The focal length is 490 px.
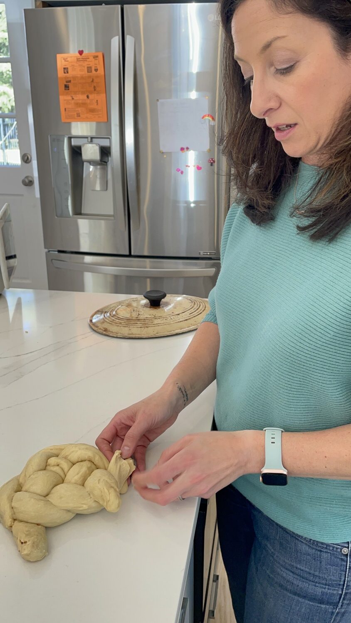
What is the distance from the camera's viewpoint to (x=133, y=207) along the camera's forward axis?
7.38ft

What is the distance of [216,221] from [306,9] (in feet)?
5.53

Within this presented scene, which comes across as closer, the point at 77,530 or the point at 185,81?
the point at 77,530

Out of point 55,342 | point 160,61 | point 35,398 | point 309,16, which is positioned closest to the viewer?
point 309,16

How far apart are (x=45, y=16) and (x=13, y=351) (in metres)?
1.69

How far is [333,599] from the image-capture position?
2.30 ft

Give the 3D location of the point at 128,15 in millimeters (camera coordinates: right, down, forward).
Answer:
(-192, -1217, 2018)

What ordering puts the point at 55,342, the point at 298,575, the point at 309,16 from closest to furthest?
the point at 309,16 < the point at 298,575 < the point at 55,342

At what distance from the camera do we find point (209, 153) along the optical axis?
7.05ft

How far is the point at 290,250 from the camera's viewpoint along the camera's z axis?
69 centimetres

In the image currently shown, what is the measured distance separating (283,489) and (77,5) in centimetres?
221

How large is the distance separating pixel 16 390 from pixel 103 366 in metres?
0.18

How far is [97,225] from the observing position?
7.66ft

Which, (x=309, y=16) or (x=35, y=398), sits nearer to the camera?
(x=309, y=16)

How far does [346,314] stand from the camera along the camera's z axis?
59 centimetres

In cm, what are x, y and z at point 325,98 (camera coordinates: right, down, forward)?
(18, -25, 58)

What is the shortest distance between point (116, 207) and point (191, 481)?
1.82 m

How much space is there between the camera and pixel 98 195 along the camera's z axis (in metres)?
2.35

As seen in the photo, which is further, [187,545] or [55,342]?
[55,342]

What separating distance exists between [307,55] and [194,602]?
0.96 metres

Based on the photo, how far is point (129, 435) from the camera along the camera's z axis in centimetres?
70

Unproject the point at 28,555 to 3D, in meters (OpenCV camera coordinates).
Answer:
(-0.16, 0.26, 0.53)

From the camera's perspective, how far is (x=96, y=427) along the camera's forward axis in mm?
792
